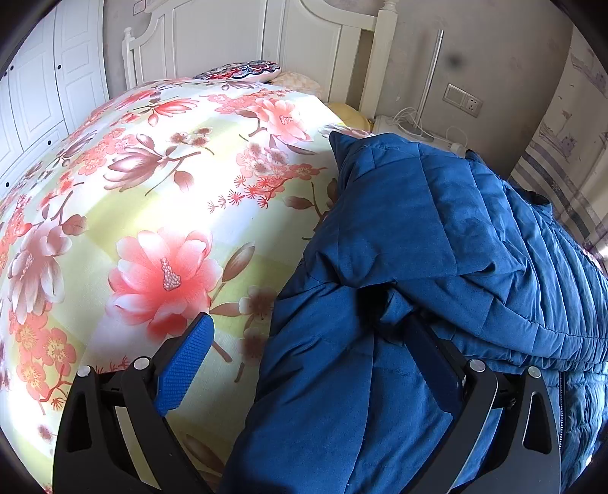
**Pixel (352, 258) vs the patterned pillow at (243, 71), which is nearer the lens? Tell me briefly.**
For pixel (352, 258) versus the patterned pillow at (243, 71), closer to the camera is pixel (352, 258).

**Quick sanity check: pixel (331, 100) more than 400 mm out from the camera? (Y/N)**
Y

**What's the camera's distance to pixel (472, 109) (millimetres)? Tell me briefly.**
From the viewpoint of this photo, pixel (472, 109) is 617 mm away.

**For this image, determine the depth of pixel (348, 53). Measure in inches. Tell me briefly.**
In this image, the depth of pixel (348, 53) is roughly 24.9 in.

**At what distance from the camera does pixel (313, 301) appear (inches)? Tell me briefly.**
Pixel (313, 301) has a depth from the camera of 3.9 in.

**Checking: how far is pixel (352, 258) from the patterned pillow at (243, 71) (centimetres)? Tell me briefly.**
The straight-line distance between pixel (352, 258) and the patterned pillow at (243, 71) is 72.7 cm.

